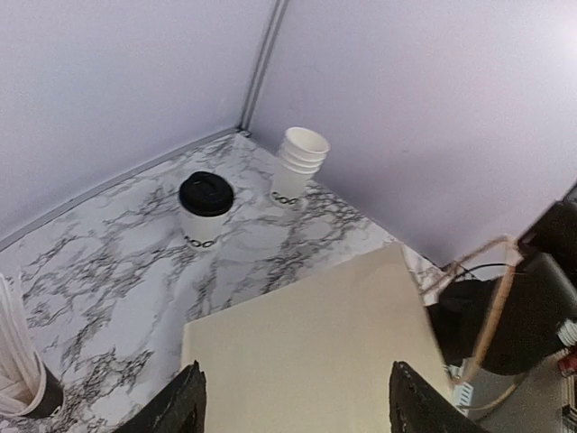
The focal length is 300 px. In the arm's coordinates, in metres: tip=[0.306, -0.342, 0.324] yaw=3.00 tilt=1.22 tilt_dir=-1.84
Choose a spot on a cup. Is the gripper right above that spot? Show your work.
Cup: pixel (205, 194)
Spot straight below the gripper: (225, 425)
Gap right in the image ≈ -0.067 m
Gap up in the image ≈ 0.310 m
Image right, in the arm's axes = (cos(yaw), sin(yaw)) = (cos(3.00), sin(3.00)) = (-0.990, 0.141)
Image up, in the arm's axes = (-sin(yaw), cos(yaw)) = (-0.141, -0.990)
Move = gap right × image right + gap up × image up = -0.067 × (-0.990, 0.141) + 0.310 × (-0.141, -0.990) = (0.023, -0.316) m
Goal = tip + move = (0.306, -0.342) + (0.023, -0.316) = (0.329, -0.658) m
Distance to move = √(0.023² + (-0.316)²) = 0.317 m
Lined up (within 0.02 m)? 0.317 ≥ 0.02, so no
